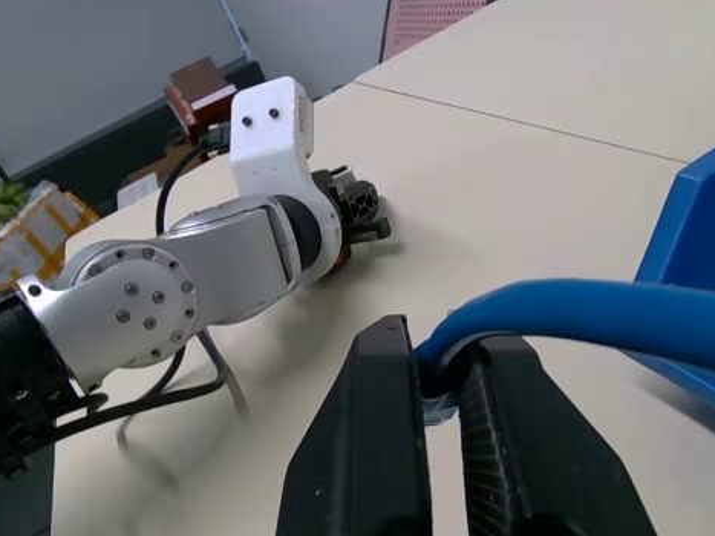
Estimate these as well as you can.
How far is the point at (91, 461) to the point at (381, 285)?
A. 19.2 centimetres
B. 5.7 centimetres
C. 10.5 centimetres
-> A.
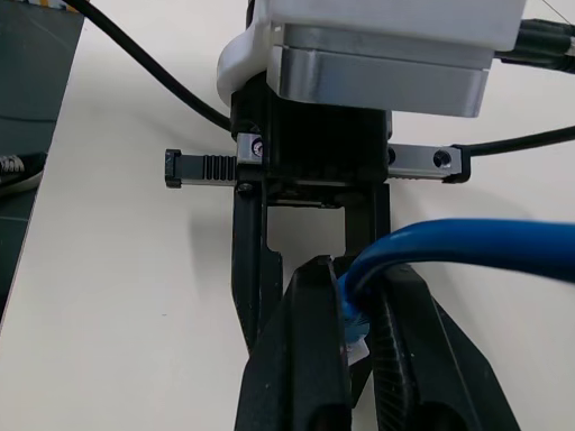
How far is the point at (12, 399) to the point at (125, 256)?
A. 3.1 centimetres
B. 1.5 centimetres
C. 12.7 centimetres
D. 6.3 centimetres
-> D.
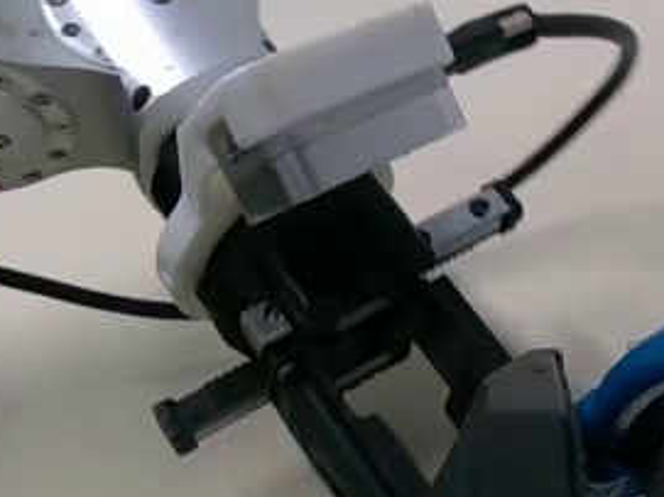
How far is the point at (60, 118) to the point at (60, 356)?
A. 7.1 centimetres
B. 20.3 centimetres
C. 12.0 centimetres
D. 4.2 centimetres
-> C.
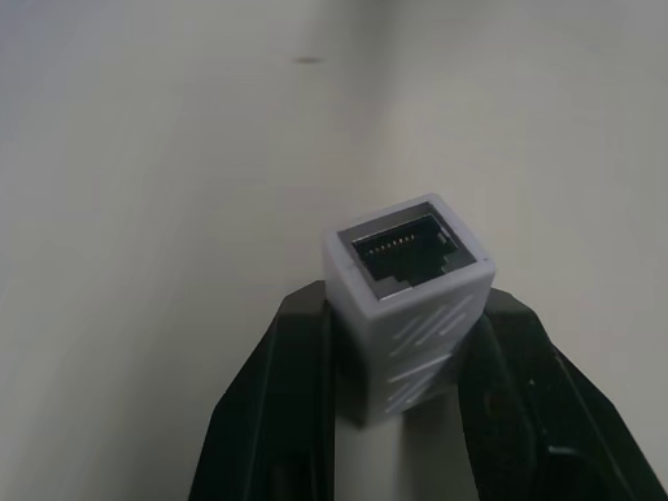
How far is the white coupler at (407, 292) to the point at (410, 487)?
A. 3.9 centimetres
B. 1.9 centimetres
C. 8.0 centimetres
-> A.
